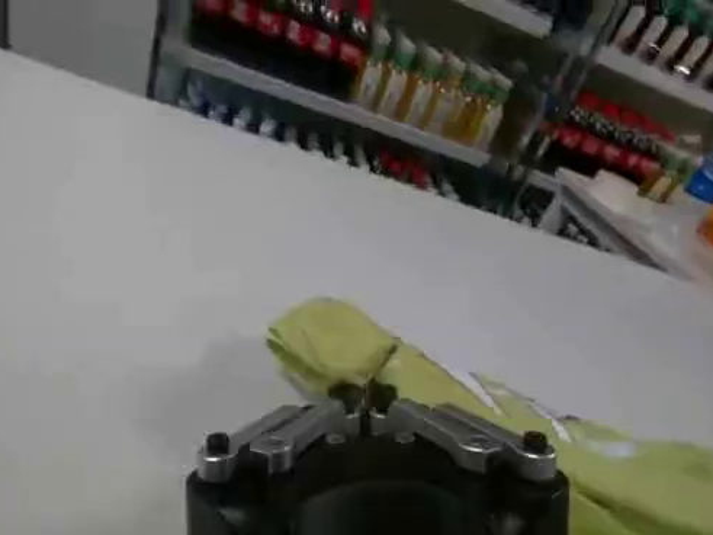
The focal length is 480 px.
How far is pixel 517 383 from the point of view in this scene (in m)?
0.351

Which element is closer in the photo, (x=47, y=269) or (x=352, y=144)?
(x=47, y=269)

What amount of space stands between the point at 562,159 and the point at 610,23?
0.390 m

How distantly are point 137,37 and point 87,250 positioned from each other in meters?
1.619

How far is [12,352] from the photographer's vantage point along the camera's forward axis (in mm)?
213

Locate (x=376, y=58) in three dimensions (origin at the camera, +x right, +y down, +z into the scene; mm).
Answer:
(50, -532, 1233)

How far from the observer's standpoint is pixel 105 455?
0.190 meters

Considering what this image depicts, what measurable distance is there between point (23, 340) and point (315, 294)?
18.3 cm

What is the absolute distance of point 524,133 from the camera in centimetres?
127.0

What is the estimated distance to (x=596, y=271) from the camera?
2.071ft

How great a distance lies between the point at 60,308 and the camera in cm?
24.6

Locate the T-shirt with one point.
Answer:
(339,342)

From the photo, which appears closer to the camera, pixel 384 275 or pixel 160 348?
pixel 160 348

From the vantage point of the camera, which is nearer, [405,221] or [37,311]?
[37,311]

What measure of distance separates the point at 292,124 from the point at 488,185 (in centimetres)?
60.1

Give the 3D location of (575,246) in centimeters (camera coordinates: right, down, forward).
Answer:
(30.7, -2.9, 68.7)

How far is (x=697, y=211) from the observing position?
3.189ft

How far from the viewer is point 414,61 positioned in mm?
1265
